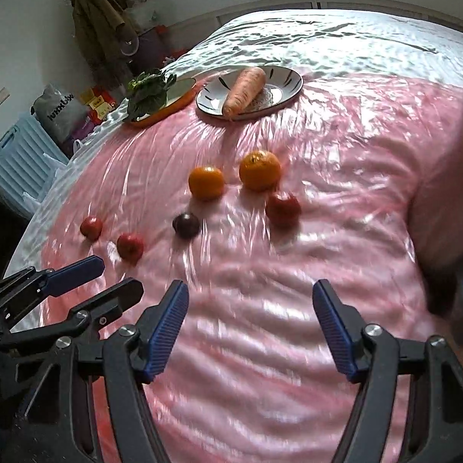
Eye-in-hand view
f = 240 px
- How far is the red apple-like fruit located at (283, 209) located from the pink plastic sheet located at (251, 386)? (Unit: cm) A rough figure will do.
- 15 cm
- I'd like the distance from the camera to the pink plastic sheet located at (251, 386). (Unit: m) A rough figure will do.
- 0.14 m
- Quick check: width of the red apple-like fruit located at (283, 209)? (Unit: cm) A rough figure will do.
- 3 cm
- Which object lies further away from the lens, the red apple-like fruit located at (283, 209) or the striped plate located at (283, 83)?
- the striped plate
